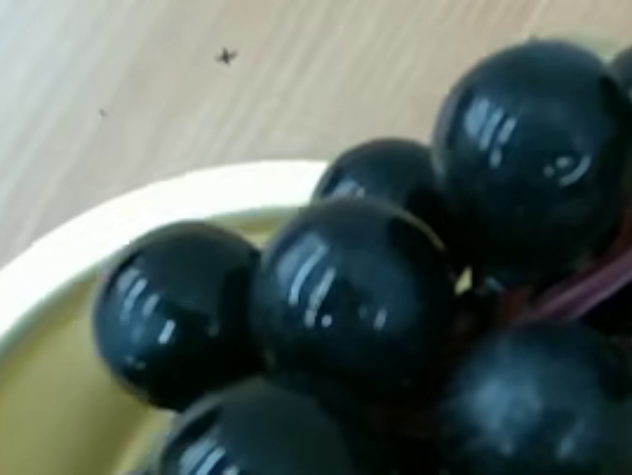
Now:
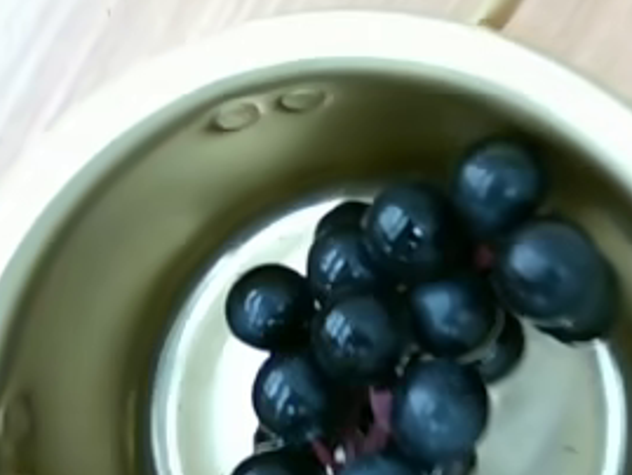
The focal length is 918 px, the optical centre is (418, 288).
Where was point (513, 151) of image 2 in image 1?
moved
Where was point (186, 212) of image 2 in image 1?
hidden
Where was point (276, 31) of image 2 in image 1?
[214, 181]
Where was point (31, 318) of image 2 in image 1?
out of view
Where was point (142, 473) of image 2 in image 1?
out of view
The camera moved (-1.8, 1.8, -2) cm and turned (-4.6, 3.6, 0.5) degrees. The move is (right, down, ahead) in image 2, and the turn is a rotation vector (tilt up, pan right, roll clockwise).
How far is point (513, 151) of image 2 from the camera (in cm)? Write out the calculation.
Same point in image 1: it moved, so can't triangulate
Estimated depth ≈ 17.5 cm
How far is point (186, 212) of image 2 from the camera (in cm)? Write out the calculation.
Same point in image 1: hidden, so can't triangulate
Estimated depth ≈ 21.2 cm
